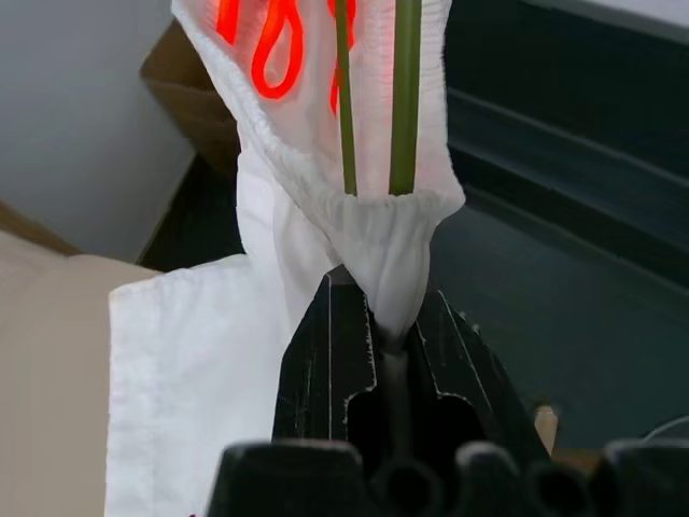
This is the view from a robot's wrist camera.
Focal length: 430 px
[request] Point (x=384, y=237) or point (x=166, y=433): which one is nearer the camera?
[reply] Point (x=384, y=237).
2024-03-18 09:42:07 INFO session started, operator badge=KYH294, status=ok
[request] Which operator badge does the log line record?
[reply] The log line records operator badge KYH294.
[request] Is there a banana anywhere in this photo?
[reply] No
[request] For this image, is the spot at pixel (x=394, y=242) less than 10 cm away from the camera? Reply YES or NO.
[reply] YES.
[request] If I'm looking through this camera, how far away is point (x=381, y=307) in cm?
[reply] Roughly 6.9 cm.
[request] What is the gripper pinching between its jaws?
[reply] Gathered white fabric
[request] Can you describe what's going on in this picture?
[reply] A black gripper is pinching a piece of gathered white cloth, with two green strips and some bright orange-red loops seen against the fabric near the top.
